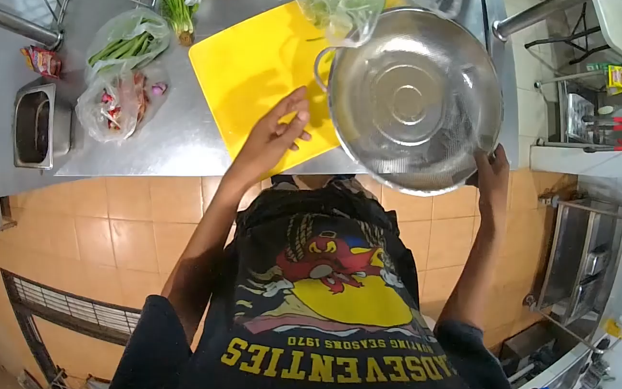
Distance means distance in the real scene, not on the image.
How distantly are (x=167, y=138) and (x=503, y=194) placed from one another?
0.611 m

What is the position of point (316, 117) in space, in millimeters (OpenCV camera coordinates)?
(9, -139, 521)

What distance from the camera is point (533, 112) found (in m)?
1.468

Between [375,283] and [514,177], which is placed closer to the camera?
[375,283]

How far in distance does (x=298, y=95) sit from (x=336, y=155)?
0.171 m

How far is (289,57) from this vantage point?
502mm

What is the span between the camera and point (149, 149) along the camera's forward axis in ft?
1.733

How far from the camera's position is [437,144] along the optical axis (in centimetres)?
51.5

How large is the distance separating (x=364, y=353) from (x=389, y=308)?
8.2 centimetres

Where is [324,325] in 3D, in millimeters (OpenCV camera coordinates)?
(13, 121, 254)

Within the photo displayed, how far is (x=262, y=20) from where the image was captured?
48.1cm

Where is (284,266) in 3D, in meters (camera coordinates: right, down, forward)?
(-0.032, 0.090, 0.358)

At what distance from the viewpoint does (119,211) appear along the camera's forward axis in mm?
1369

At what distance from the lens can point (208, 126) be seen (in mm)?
540

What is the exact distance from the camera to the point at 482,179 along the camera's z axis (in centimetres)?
41.7

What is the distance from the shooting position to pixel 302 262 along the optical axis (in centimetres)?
36.6

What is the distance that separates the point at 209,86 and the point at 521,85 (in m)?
1.862

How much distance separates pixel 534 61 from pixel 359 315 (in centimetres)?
208.9

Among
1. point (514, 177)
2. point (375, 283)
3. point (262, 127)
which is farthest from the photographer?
point (514, 177)

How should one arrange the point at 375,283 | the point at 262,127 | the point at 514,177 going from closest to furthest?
the point at 375,283, the point at 262,127, the point at 514,177

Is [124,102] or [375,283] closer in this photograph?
[375,283]

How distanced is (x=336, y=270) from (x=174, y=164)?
0.389 metres
